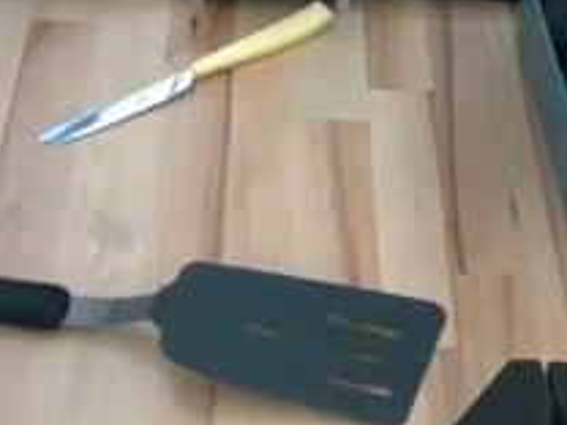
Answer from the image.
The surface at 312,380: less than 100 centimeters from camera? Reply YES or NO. YES
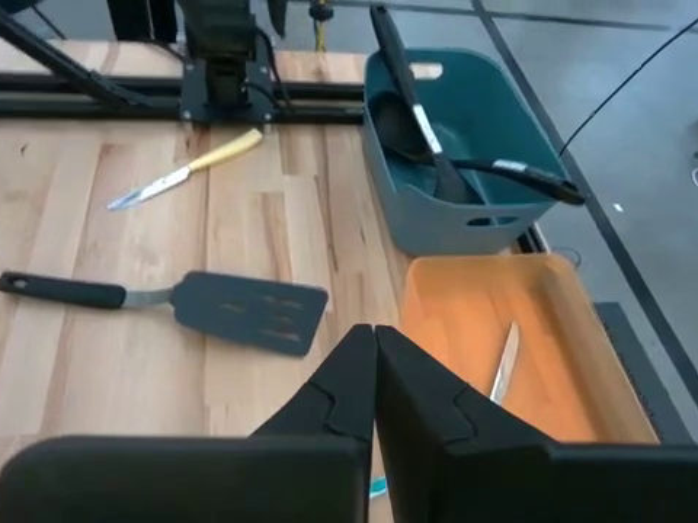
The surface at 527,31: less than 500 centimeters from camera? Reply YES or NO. YES
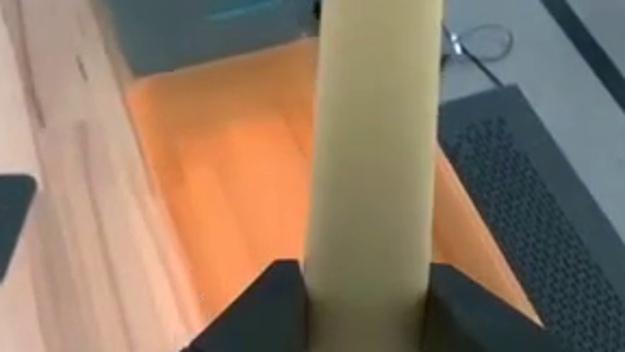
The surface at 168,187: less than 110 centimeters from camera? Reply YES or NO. YES
